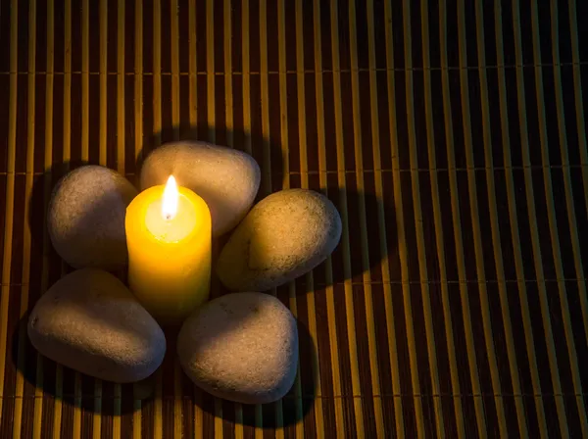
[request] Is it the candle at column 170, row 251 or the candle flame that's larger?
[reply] the candle
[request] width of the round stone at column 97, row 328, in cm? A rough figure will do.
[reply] roughly 8 centimetres
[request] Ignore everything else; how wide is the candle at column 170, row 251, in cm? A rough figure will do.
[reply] roughly 4 centimetres
